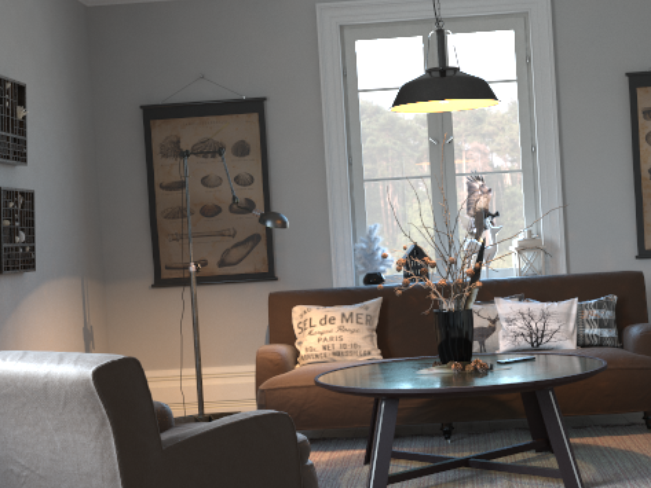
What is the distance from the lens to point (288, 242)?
7599 millimetres

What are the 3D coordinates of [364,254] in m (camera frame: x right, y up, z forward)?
(0.24, -0.07, 7.50)

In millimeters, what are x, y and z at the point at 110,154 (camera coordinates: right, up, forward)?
(-1338, 558, 7705)

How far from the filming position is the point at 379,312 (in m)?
6.83

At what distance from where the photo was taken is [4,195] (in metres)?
5.87

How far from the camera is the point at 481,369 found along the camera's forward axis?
5.23 metres

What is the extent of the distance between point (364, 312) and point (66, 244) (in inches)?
68.4

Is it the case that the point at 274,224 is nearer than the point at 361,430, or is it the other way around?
the point at 274,224

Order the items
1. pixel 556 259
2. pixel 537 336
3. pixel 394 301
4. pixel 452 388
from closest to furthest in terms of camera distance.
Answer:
pixel 452 388, pixel 537 336, pixel 394 301, pixel 556 259

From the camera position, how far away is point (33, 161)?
6.53 metres

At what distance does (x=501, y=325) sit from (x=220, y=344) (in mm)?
1922

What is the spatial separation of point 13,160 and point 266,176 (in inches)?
74.8

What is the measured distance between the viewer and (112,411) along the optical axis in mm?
3586

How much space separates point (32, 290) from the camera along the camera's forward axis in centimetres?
638

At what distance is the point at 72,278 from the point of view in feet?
23.2

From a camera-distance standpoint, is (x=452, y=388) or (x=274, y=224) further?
(x=274, y=224)

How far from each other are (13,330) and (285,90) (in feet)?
7.96

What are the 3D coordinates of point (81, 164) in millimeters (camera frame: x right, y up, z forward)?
(-1455, 476, 7390)

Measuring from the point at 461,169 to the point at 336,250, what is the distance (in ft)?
3.03

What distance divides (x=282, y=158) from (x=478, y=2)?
5.04 feet

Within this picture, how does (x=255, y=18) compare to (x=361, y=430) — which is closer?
(x=361, y=430)

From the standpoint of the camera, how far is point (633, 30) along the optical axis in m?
7.38

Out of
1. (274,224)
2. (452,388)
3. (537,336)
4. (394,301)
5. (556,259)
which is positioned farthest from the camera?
(556,259)
